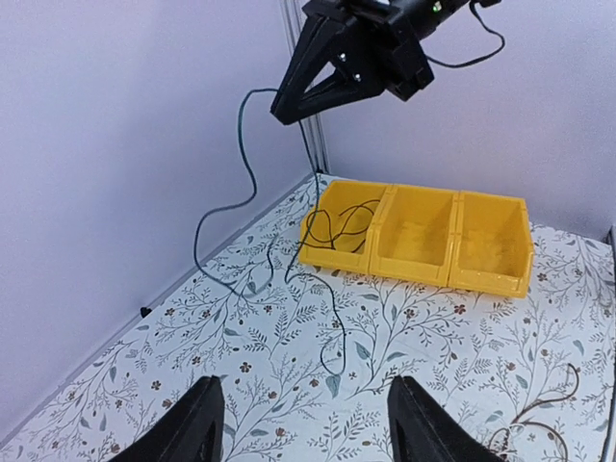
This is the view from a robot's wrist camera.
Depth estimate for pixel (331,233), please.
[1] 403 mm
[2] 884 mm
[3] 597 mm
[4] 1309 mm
[3]
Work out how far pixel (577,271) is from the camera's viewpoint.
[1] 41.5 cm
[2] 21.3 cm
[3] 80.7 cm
[1]
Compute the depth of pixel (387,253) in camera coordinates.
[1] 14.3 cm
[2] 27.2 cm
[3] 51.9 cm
[3]
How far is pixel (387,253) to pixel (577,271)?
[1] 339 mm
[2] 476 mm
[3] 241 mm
[1]
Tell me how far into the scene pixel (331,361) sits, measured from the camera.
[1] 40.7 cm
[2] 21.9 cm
[1]
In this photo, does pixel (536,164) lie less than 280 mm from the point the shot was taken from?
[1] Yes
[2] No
[2]
